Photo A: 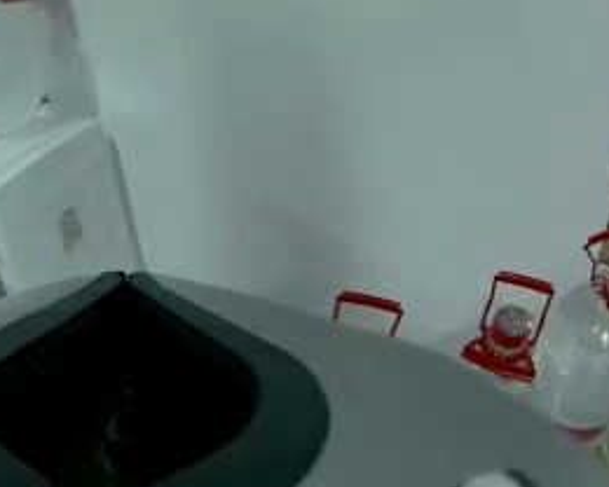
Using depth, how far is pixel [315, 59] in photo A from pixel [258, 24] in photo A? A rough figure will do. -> 10 centimeters.
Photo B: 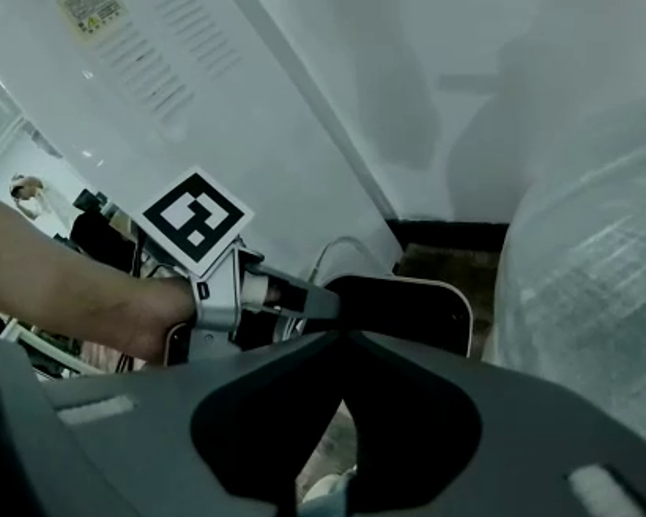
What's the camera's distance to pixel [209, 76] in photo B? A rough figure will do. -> 21 centimeters.
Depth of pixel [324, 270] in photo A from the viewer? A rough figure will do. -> 75 centimeters.
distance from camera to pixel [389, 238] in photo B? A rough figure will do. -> 53 centimeters.
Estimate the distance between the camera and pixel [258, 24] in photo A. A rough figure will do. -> 47 centimeters.
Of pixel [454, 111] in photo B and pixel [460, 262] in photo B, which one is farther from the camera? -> Pixel [460, 262] in photo B.
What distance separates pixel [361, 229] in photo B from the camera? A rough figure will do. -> 45 centimeters.
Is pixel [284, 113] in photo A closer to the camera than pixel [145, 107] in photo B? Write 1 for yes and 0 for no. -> 0
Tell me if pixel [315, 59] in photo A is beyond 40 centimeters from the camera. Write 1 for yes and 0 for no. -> 1
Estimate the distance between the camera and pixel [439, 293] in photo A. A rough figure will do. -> 81 centimeters.
